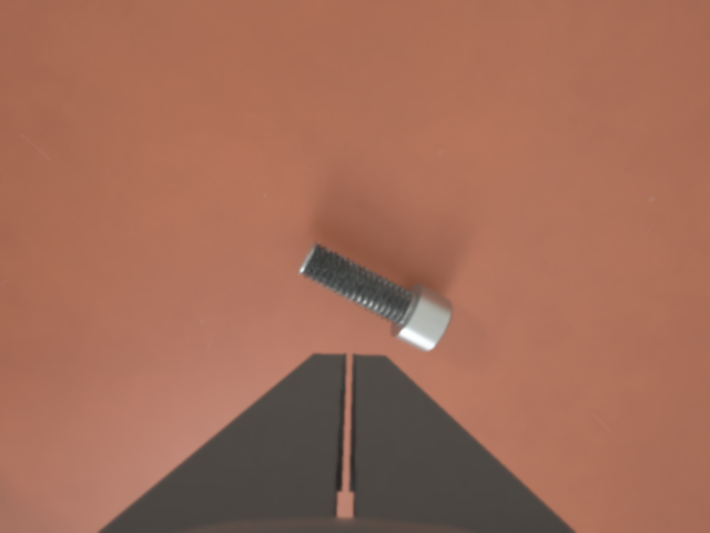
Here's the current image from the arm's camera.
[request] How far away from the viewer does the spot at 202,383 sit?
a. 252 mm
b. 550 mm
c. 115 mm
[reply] a.
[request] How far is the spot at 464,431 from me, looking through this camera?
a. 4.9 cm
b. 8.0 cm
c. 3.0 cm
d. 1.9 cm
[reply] b.
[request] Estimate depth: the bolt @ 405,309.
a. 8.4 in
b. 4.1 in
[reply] a.
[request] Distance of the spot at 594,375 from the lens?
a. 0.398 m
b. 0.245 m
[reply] b.
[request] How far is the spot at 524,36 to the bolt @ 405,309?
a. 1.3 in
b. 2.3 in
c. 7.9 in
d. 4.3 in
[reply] d.
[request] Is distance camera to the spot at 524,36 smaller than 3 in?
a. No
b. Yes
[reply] a.
